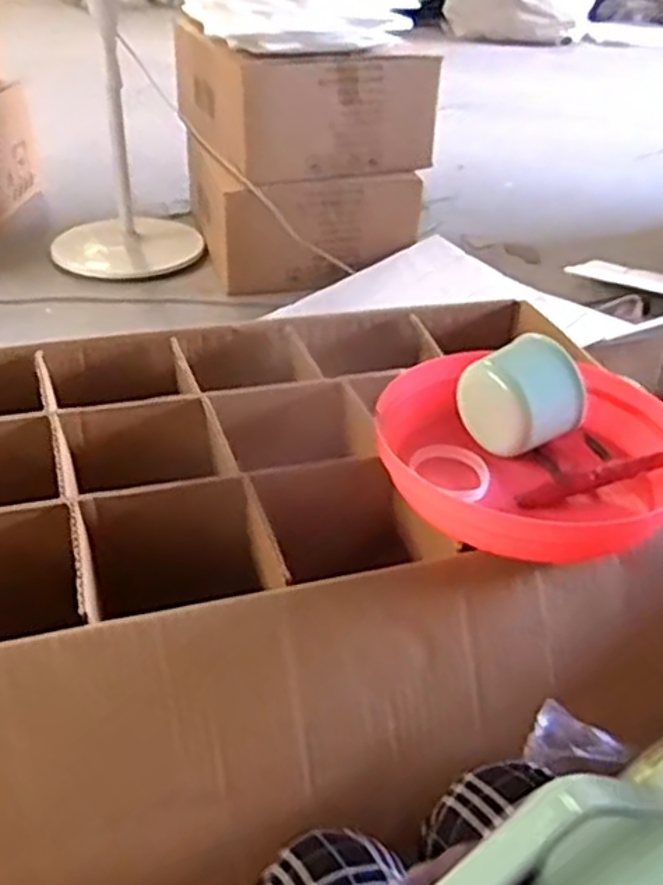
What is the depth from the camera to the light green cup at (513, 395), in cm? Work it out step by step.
Opposite edges: (465, 428), (577, 364)
True size parallel to the image plane ≈ 10.1 cm
Size in pixels = sqrt((577 - 465)^2 + (428 - 364)^2) = 129 px
Focal length ≈ 860 px
Depth = focal length * true size / size in pixels = 860 * 10.1 / 129 = 67.3 cm
